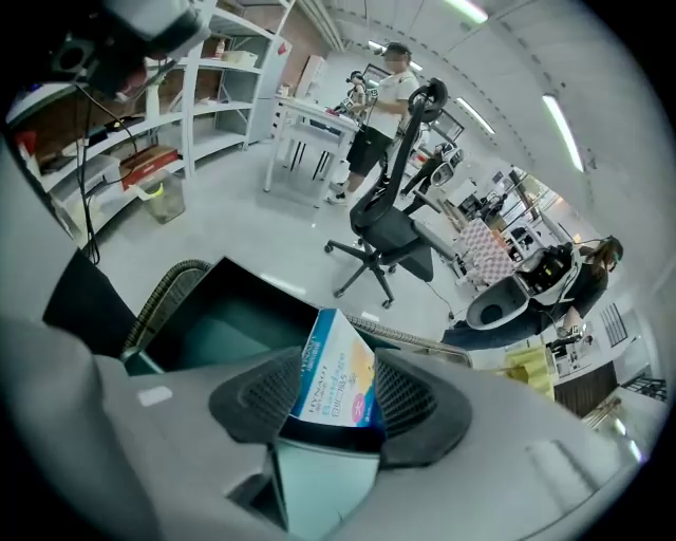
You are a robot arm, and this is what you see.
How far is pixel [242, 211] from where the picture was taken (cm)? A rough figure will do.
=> Depth: 109 cm.
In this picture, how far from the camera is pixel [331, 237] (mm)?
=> Around 1324 mm.
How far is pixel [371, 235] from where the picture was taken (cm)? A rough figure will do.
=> Estimated at 76 cm.
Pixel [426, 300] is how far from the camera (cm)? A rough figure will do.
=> Somewhere near 140 cm.
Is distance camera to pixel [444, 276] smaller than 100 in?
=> yes
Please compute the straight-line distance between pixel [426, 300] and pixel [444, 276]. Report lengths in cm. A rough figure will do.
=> Straight line: 69 cm.
